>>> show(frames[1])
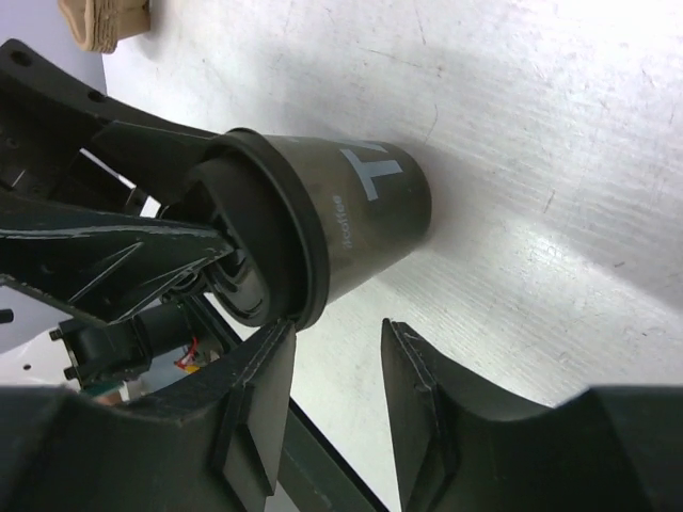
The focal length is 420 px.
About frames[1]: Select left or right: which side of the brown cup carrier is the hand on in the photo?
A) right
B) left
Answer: A
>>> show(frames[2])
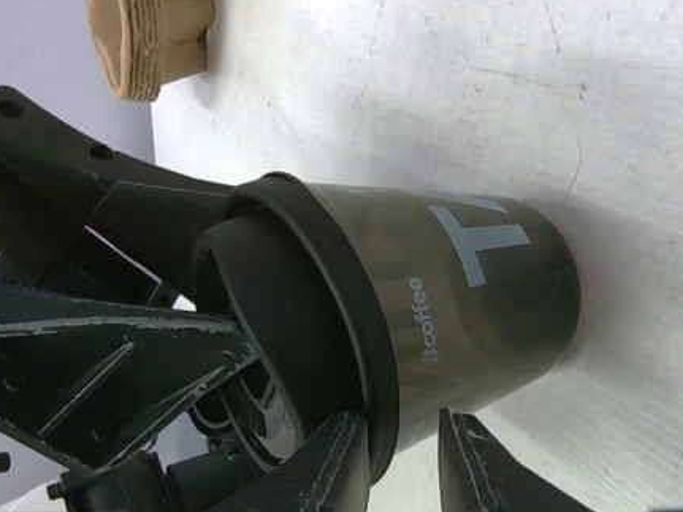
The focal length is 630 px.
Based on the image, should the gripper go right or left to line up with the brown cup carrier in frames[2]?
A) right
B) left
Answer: B
